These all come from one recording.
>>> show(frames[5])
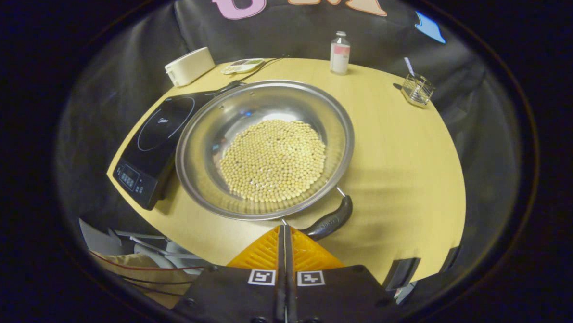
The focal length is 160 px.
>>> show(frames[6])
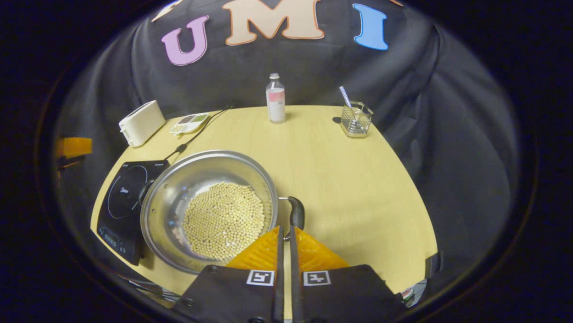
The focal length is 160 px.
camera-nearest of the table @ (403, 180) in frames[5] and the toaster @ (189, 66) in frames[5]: The table.
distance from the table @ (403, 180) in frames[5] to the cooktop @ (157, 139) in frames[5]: 503mm.
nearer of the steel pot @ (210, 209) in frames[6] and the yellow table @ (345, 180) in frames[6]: The steel pot.
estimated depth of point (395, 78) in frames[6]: 475mm.
